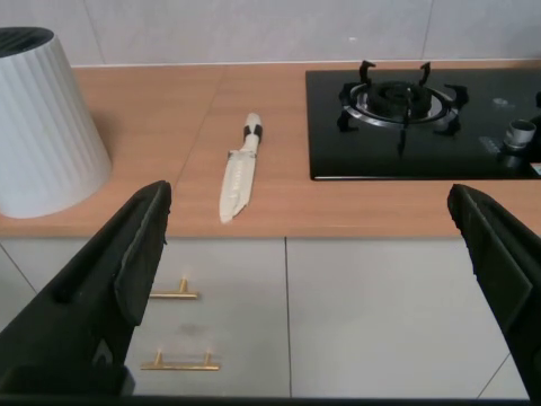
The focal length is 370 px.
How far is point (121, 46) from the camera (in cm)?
91.0
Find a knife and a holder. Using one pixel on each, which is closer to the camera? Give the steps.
Knife: pixel (240, 169), depth ≈ 52.9 cm
Holder: pixel (18, 118), depth ≈ 40.7 cm
Comparison: 40.7 < 52.9
Closer: holder
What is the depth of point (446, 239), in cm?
46.9
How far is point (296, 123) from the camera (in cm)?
65.9
